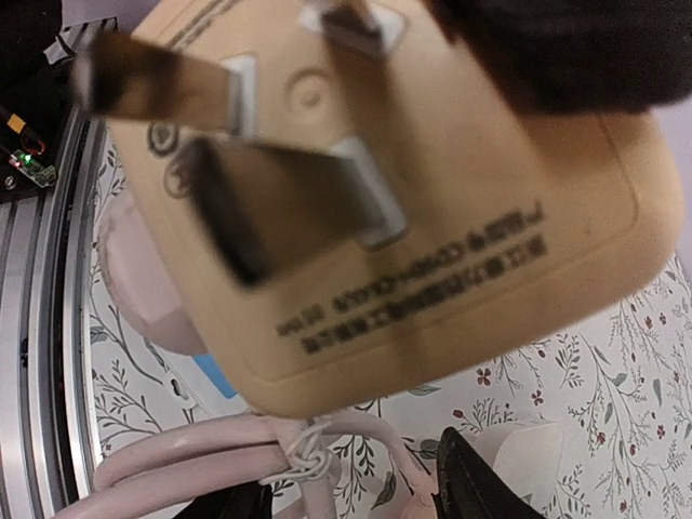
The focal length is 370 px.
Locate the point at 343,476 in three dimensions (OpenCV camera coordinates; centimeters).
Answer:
(-0.3, 13.4, 19.9)

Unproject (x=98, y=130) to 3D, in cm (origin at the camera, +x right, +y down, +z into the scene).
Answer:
(-23.9, -12.2, 28.5)

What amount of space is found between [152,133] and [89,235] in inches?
10.22

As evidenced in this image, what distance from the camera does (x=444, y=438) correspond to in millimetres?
87

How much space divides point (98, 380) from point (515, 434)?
0.796ft

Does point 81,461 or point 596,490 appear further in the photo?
point 596,490

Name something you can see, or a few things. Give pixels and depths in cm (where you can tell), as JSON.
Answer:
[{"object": "beige plug", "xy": [433, 249], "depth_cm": 3.0}, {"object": "bundled cable", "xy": [270, 454]}]

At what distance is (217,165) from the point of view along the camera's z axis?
3.5 centimetres

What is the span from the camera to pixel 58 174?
0.243 metres

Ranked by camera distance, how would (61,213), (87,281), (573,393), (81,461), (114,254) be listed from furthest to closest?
(573,393) > (61,213) > (87,281) > (81,461) > (114,254)

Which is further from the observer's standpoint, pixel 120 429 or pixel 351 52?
pixel 120 429

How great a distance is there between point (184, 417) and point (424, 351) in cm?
21.2

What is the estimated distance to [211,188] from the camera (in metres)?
0.035

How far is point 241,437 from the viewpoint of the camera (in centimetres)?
7.2

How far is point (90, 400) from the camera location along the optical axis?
0.181m

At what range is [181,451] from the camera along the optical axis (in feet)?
0.226

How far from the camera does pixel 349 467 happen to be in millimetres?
202
